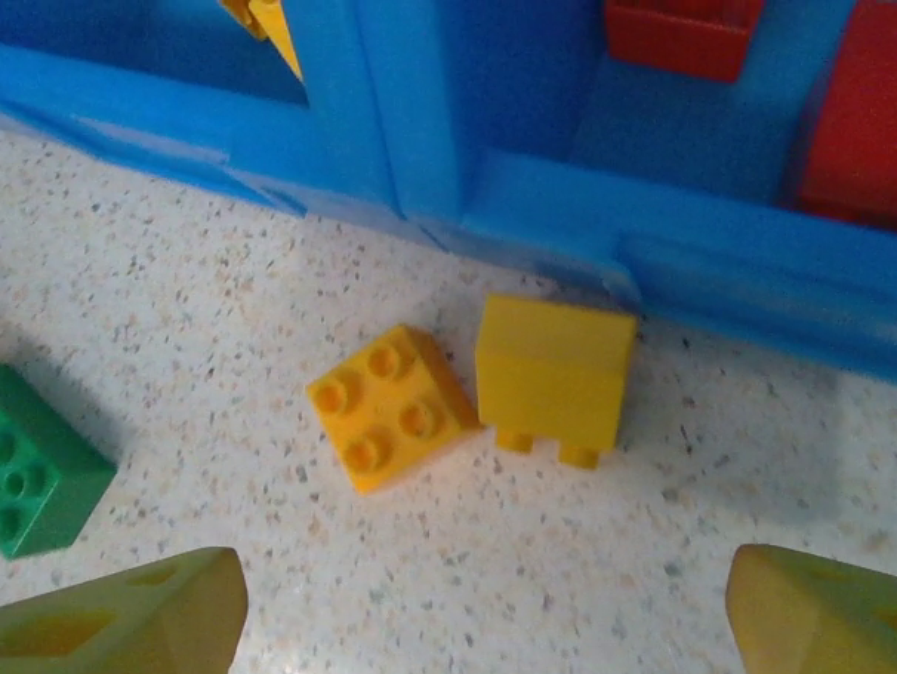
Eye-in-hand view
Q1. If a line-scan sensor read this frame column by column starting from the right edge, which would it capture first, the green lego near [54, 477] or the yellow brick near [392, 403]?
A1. the yellow brick

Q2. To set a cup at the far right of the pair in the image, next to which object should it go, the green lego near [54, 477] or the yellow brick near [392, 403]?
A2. the yellow brick

